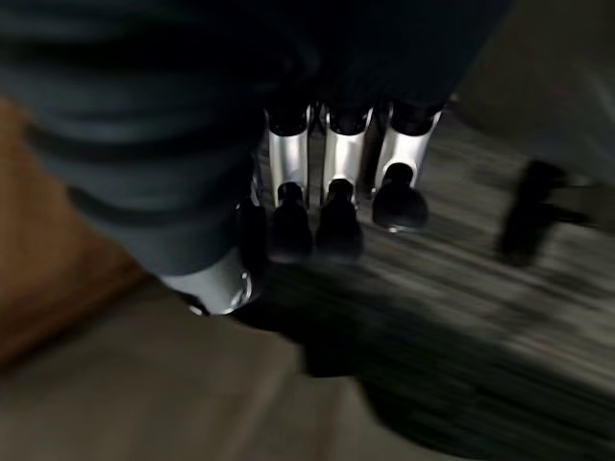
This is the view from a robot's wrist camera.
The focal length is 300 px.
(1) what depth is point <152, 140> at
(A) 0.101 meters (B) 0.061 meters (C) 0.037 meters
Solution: (B)
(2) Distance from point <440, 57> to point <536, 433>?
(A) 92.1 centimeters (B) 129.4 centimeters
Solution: (A)
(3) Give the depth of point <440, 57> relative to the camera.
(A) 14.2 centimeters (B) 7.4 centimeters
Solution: (B)
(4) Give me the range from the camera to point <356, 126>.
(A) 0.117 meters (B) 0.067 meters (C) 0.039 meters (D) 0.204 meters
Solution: (A)
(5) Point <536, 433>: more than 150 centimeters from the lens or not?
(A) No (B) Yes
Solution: (A)
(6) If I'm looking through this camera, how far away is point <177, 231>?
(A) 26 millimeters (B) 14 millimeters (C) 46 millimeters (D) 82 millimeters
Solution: (D)
